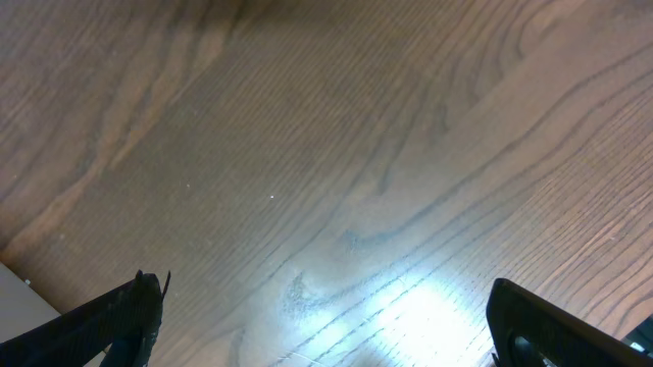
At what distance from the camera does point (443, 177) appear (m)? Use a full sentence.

The camera sees point (443, 177) at a depth of 0.289 m.

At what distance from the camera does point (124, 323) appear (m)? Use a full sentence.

The camera sees point (124, 323) at a depth of 0.080 m.

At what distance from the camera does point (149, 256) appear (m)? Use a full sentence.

The camera sees point (149, 256) at a depth of 0.292 m.

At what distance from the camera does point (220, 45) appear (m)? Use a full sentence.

The camera sees point (220, 45) at a depth of 0.268 m.

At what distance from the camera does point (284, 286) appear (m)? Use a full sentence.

The camera sees point (284, 286) at a depth of 0.299 m.

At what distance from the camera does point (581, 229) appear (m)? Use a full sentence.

The camera sees point (581, 229) at a depth of 0.300 m.

